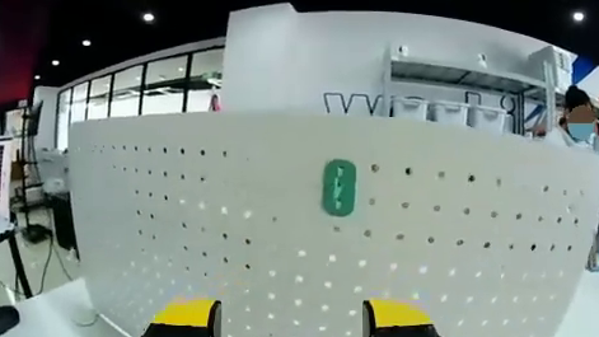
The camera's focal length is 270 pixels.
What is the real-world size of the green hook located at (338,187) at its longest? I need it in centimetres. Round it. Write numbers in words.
Four centimetres
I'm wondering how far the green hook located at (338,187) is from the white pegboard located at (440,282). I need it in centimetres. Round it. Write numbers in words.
Twelve centimetres
